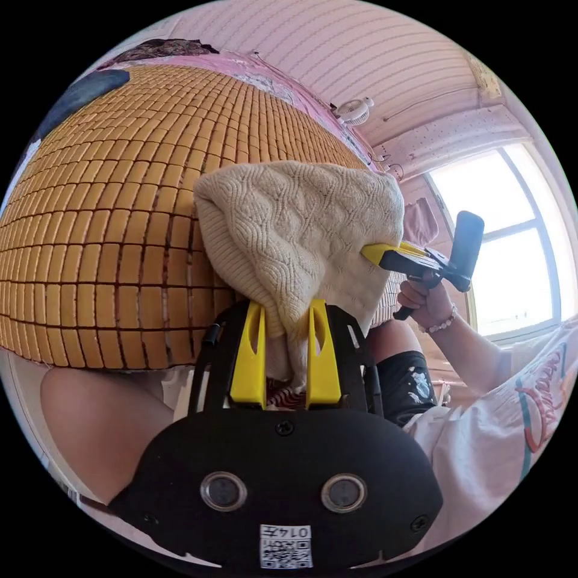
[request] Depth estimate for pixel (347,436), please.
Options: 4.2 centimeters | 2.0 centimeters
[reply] 4.2 centimeters
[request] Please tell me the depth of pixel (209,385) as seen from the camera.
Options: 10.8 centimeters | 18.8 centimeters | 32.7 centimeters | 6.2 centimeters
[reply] 6.2 centimeters
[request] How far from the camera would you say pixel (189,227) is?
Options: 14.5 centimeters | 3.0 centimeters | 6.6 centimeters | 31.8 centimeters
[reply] 14.5 centimeters
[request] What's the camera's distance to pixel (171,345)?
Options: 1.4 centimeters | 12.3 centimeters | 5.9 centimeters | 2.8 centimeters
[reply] 12.3 centimeters
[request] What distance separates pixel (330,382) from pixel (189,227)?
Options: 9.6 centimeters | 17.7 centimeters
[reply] 17.7 centimeters
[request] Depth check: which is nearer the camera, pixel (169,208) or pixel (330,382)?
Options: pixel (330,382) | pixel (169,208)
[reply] pixel (330,382)
